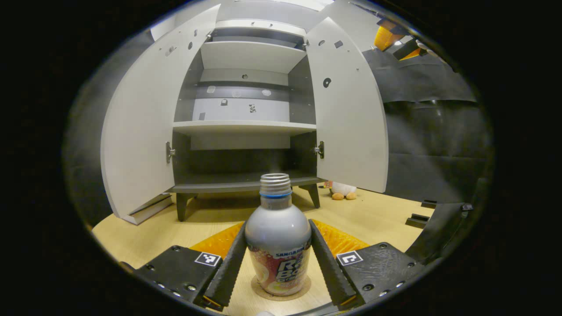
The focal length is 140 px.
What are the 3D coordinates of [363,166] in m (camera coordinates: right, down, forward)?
(0.194, 0.016, 0.285)

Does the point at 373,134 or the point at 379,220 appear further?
the point at 379,220

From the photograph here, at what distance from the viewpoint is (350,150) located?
323 millimetres

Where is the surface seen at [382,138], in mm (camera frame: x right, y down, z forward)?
(213, -50, 234)

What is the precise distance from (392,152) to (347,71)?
997 mm

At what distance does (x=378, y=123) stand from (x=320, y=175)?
0.263 metres

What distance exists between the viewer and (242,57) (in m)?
0.480

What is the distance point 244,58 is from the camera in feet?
1.605

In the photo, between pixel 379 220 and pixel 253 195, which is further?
pixel 253 195

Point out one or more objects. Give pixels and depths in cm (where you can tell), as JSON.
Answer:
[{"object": "coaster", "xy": [280, 298]}, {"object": "bottle", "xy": [278, 250], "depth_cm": 8.9}]

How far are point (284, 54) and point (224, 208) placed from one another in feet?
2.659

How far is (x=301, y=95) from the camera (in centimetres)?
55.4

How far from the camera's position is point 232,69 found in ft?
1.869

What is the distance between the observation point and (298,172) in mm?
573

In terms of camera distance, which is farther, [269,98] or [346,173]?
[269,98]

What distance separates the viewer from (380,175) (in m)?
0.241

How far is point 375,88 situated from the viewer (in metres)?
0.220

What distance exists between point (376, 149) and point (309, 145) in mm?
279
